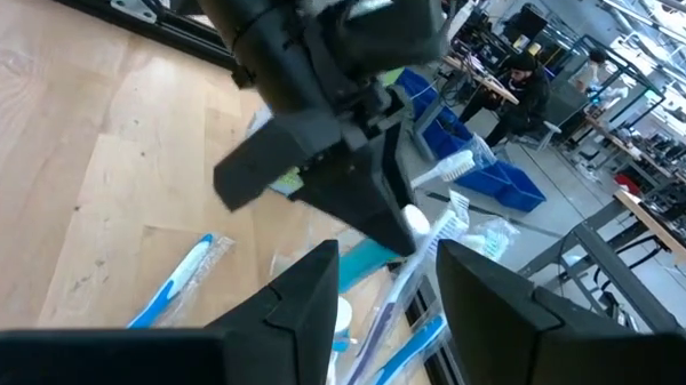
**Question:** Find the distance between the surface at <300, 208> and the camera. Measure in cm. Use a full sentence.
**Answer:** The surface at <300, 208> is at a depth of 41.2 centimeters.

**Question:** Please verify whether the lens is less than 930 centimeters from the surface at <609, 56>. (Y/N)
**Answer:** Y

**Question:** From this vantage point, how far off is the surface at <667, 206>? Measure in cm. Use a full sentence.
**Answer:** In this image, the depth of the surface at <667, 206> is roughly 214.1 centimeters.

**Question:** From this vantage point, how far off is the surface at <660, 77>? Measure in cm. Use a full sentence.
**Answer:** The camera is separated from the surface at <660, 77> by 446.6 centimeters.

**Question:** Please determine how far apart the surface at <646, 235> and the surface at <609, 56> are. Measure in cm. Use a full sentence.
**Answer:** The actual distance between the surface at <646, 235> and the surface at <609, 56> is close to 338.7 centimeters.

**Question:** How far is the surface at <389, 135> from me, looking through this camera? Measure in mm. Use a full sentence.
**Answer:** The surface at <389, 135> lies at roughly 234 millimeters from the camera.

